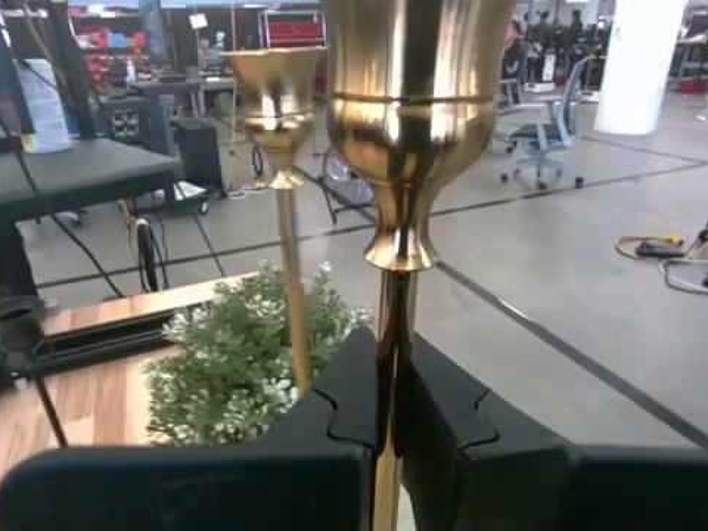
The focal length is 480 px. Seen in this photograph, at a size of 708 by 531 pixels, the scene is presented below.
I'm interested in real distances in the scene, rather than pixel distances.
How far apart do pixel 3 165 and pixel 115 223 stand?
2.720 metres

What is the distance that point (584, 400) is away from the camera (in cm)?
178.5

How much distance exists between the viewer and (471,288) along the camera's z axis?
2.567 meters

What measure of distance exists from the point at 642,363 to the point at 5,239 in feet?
7.098

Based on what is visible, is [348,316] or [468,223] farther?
[468,223]

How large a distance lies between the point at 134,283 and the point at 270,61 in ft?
9.193

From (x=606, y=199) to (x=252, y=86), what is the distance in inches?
164.15

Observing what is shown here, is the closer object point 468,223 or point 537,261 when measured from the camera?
point 537,261

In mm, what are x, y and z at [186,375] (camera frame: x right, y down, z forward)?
(-117, 77, 332)

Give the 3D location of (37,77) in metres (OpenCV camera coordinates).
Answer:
(-0.766, -0.455, 1.134)

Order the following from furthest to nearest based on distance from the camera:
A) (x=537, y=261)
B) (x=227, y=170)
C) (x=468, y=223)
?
(x=227, y=170), (x=468, y=223), (x=537, y=261)

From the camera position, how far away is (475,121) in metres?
0.081

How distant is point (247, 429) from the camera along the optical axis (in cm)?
31.0

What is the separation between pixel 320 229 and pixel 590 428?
7.105 ft

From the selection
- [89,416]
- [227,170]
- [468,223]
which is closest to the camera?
[89,416]

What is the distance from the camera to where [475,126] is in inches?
3.19

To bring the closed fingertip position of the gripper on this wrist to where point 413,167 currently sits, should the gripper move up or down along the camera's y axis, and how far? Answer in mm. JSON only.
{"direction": "up", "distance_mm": 36}

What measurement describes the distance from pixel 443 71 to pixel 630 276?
295.7cm

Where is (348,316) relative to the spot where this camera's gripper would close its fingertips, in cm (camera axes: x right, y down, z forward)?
(-1.1, 2.0, 26.2)

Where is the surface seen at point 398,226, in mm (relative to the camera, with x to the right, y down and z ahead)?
(8, -7, 88)

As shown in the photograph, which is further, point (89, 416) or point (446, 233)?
point (446, 233)

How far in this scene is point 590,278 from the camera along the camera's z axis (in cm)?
264.4

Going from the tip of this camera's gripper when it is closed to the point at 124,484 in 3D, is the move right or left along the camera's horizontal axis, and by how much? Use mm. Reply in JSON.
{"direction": "left", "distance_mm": 24}

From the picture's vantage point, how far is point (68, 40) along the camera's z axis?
122.8cm

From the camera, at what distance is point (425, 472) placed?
7.5 cm

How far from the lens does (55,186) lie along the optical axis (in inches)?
35.19

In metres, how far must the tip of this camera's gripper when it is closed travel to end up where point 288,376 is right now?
0.215
